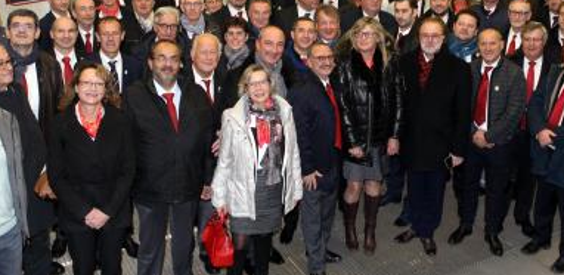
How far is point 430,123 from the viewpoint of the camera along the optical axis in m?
5.12

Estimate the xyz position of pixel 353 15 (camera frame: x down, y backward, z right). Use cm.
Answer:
(-118, -693, 70)

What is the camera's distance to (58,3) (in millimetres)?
6416

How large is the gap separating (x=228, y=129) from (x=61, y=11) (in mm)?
2875

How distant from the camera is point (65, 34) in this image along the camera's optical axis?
5099 mm

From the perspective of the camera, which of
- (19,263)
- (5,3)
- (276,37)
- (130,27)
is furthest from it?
(5,3)

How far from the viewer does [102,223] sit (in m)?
4.22

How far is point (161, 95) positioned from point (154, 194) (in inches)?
24.0

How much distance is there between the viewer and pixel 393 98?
5.10 m

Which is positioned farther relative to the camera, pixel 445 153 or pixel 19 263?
pixel 445 153

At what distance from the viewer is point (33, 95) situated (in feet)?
15.8

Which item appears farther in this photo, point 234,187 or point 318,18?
point 318,18

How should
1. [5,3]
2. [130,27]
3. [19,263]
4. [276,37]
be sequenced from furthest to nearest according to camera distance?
[5,3] > [130,27] > [276,37] > [19,263]

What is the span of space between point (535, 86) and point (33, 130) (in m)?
3.57

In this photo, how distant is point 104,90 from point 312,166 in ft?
4.89

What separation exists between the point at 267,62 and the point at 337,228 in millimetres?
1759

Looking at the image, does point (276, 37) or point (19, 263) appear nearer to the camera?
point (19, 263)

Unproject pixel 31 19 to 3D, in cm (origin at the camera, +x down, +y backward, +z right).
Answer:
(-78, -491, -165)

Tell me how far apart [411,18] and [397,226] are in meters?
1.82

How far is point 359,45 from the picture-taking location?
4.96m

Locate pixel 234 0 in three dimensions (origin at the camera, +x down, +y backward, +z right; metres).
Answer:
(-1.31, -6.95, -0.46)

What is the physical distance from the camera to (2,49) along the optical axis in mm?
4317

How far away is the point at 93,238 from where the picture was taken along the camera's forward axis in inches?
171
